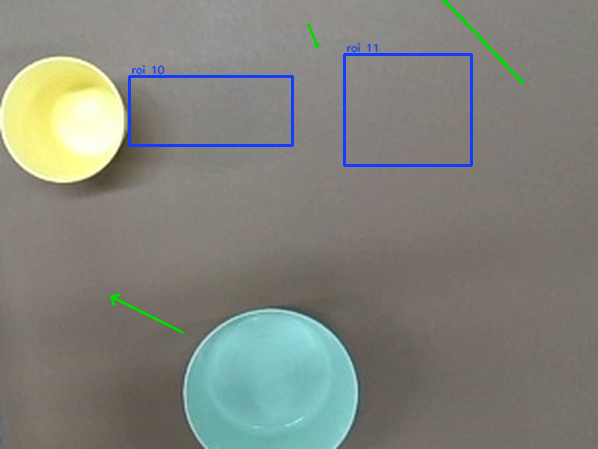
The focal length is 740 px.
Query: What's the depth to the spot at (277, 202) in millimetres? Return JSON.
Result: {"answer_mm": 533}
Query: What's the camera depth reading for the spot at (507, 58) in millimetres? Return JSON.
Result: {"answer_mm": 530}
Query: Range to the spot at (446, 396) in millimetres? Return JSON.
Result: {"answer_mm": 563}
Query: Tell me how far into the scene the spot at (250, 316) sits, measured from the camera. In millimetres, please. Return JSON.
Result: {"answer_mm": 537}
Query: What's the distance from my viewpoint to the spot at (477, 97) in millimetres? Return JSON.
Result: {"answer_mm": 532}
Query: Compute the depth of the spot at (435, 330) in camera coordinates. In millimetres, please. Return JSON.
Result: {"answer_mm": 555}
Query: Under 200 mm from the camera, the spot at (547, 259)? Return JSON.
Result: {"answer": false}
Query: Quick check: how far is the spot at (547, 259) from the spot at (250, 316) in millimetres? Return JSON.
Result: {"answer_mm": 218}
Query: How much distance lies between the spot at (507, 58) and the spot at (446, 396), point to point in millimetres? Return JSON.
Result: {"answer_mm": 249}
